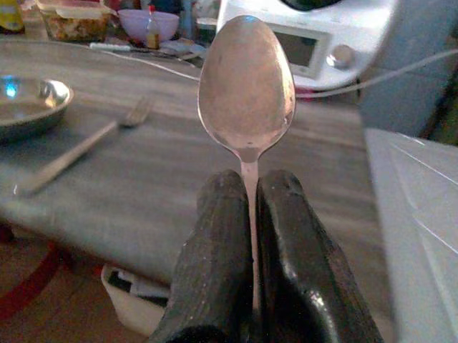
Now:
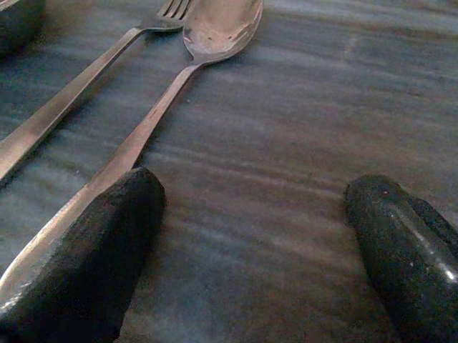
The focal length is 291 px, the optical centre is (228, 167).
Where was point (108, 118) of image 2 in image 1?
[102, 158]
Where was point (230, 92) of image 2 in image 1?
[160, 150]
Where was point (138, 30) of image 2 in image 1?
[115, 124]
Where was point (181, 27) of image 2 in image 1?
[137, 124]
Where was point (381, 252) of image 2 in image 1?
on the gripper
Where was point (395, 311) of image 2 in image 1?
on the gripper
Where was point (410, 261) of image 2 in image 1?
on the gripper
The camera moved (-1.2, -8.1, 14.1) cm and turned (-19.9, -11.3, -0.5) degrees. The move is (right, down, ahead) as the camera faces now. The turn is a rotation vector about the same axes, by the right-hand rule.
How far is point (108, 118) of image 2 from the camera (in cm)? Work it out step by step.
Same point in image 1: (102, 158)
Lens distortion: small
Corrected for the turn = (102, 158) rotated by (19.9, 11.3, 0.5) degrees = (160, 54)
Shift in y = 54 - 118 = -64 px
Pixels from centre = 54 - 167 = -113 px
Depth = (focal length · move down - pixels from centre · move ahead) / shift = (291 · (-8.1) - (-113) · 14.1) / (-64) = (-2357.1 - (-1593.3)) / (-64) = -763.8 / (-64) = 11.9 cm
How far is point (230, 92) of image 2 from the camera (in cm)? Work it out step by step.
Same point in image 1: (160, 150)
Lens distortion: small
Corrected for the turn = (160, 150) rotated by (19.9, 11.3, 0.5) degrees = (217, 43)
Shift in y = 43 - 92 = -49 px
Pixels from centre = 43 - 167 = -124 px
Depth = (focal length · move down - pixels from centre · move ahead) / shift = (291 · (-8.1) - (-124) · 14.1) / (-49) = (-2357.1 - (-1748.4)) / (-49) = -608.7 / (-49) = 12.4 cm
